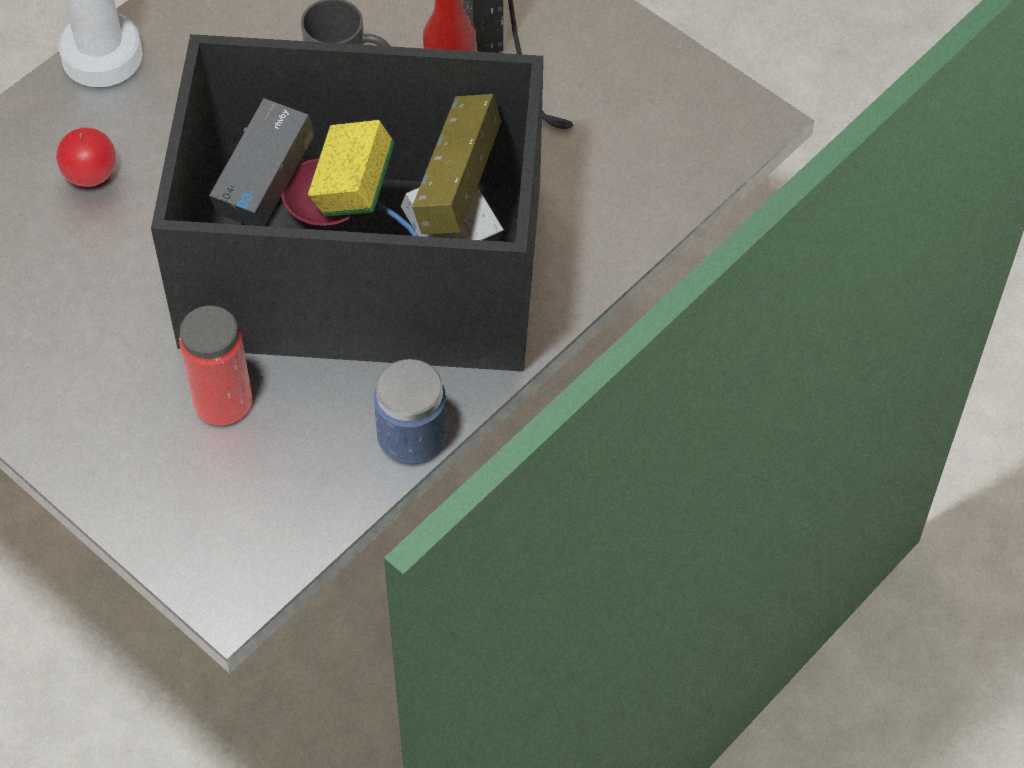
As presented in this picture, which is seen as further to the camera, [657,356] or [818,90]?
[818,90]

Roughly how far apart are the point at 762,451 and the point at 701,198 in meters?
0.448

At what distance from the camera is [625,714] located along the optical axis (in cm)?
238.4

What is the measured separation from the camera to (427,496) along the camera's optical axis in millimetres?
3113

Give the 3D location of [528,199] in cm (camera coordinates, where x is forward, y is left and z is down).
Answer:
(225.0, -1.7, -18.8)

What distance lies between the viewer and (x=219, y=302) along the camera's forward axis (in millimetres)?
2330

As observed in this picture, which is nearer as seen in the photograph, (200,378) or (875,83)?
(200,378)

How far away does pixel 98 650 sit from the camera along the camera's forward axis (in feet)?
9.782

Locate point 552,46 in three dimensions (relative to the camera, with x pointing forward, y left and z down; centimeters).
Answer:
(265.0, -4.9, -40.5)

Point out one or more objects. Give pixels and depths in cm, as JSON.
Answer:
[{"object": "sponge", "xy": [351, 168], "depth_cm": 229.7}]

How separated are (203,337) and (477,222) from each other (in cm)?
31.6

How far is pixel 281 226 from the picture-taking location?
2340mm

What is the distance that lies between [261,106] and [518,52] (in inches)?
16.56

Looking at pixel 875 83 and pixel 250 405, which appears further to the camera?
pixel 875 83

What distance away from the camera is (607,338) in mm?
3259

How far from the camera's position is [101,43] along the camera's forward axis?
2574 mm

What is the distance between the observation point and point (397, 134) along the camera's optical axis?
246.6cm

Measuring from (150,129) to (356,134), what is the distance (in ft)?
1.195
